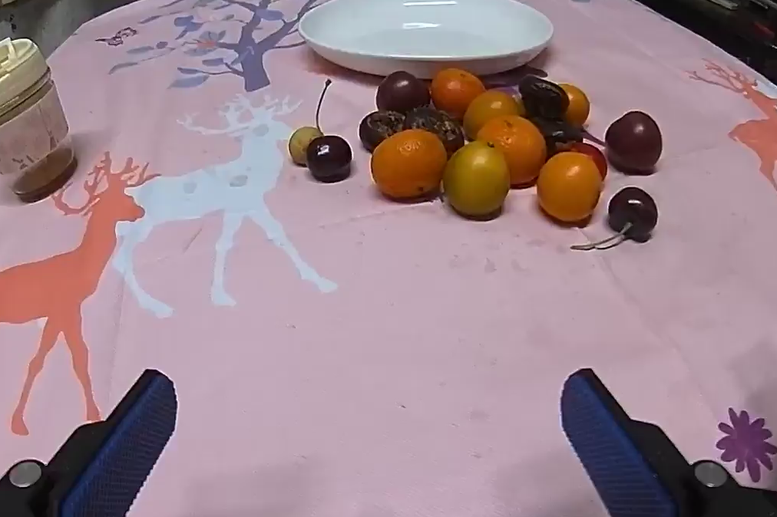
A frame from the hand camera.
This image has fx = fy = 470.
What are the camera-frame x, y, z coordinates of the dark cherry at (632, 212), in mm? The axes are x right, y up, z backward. (146, 18, -231)
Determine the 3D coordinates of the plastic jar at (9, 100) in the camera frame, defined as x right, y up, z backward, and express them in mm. (-261, 105, -259)
